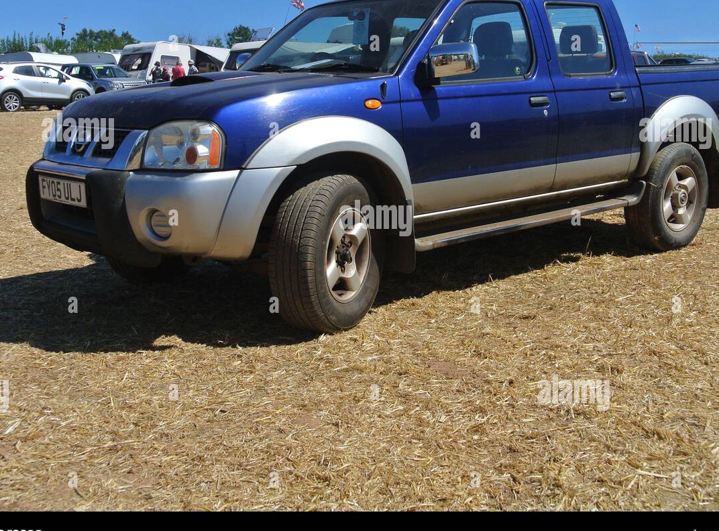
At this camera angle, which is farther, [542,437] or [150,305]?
[150,305]

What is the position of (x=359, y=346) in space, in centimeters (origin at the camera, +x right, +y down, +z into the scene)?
(0, 42, 410)

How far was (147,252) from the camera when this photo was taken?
389 cm

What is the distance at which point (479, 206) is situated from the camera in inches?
191

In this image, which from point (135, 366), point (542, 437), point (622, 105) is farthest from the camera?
point (622, 105)

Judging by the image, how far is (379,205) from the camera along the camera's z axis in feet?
14.4

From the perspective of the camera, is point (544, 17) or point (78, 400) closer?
point (78, 400)

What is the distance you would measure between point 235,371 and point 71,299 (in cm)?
157

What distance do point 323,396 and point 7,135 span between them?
14376 mm

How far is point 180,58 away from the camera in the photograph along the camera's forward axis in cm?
3099

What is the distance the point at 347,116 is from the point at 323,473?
1989 millimetres

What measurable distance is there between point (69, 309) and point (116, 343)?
0.75 metres

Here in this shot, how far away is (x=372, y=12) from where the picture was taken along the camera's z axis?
4871mm

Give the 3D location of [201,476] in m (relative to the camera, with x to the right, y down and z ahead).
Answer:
(-0.56, 0.76, 2.82)

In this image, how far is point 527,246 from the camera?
20.8 ft

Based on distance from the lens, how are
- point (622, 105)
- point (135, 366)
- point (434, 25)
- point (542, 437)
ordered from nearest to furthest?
point (542, 437) < point (135, 366) < point (434, 25) < point (622, 105)

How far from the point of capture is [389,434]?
3.14 m

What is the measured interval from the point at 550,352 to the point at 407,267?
0.95m

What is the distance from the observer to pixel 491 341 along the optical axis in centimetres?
418

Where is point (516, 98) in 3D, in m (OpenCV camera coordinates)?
(0.98, -1.04, 4.84)

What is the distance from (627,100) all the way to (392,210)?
2277 mm
